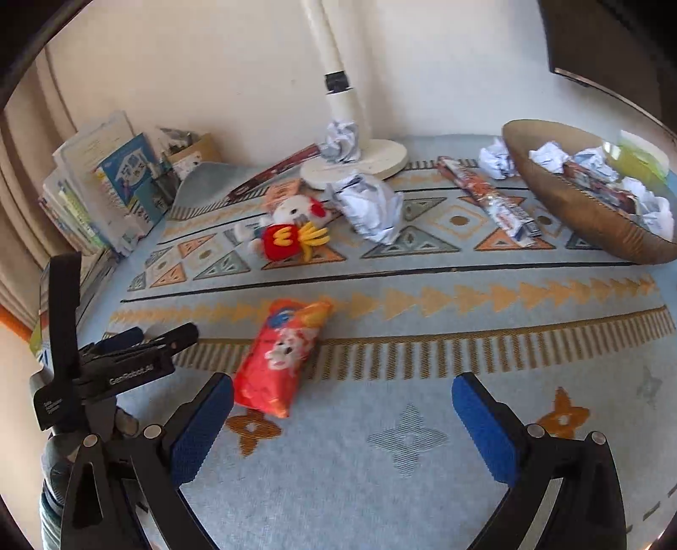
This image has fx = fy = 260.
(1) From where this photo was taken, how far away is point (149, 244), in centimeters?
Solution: 40.8 centimeters
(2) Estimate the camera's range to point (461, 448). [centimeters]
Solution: 11.6 centimeters
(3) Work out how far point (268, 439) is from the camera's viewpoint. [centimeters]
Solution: 14.5 centimeters
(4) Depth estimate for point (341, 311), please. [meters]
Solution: 0.195 meters
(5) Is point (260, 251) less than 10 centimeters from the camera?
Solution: No
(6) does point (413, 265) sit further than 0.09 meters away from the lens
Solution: Yes
